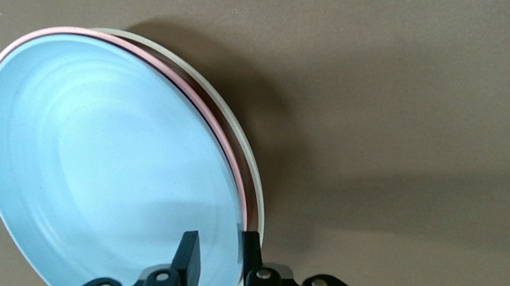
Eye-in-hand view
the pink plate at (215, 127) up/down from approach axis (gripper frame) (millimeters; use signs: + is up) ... 63
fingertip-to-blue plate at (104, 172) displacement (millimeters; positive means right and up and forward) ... [-78, 27, 53]
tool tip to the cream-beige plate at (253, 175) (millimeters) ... 41
